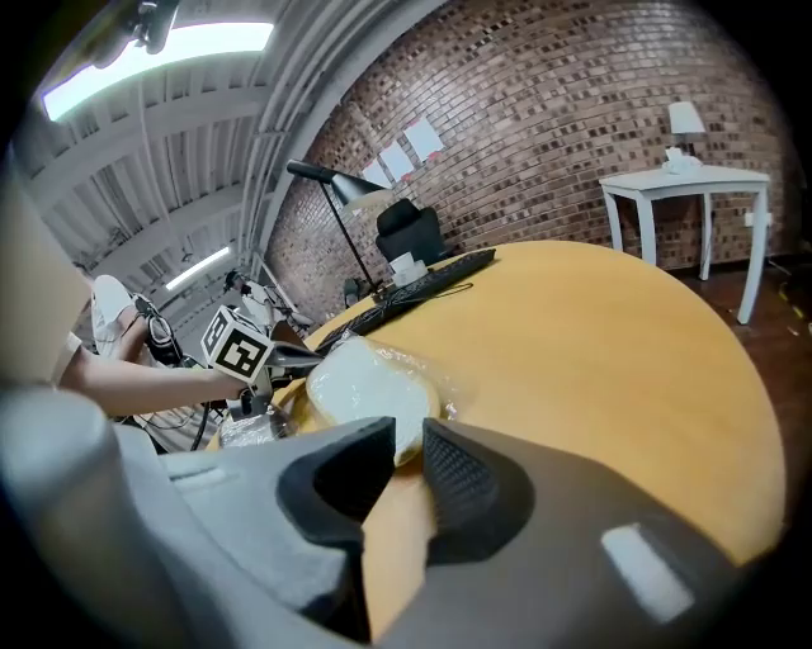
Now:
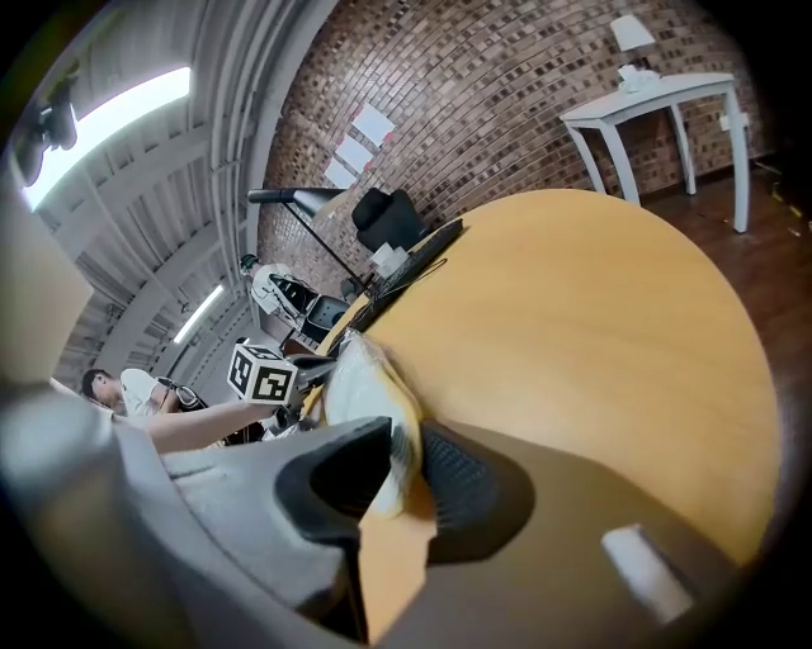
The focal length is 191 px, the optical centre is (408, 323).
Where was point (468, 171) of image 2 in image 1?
[499, 209]
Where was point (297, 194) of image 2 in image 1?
[336, 178]
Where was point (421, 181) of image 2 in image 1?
[452, 206]
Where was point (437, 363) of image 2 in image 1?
[452, 388]
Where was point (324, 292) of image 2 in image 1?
[325, 285]
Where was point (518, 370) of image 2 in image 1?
[552, 415]
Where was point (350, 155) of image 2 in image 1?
[393, 161]
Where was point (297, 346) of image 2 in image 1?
[287, 331]
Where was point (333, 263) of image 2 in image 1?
[344, 259]
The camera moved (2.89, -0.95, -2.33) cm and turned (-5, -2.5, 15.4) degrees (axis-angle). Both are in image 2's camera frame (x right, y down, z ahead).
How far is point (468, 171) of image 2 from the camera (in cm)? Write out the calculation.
Match in image 1: (499, 209)
Lens distortion: too large to triangulate
Depth by eye ≈ 110.8 cm
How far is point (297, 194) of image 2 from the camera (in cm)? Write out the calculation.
Match in image 1: (336, 178)
Lens distortion: too large to triangulate
Depth by eye ≈ 44.7 cm
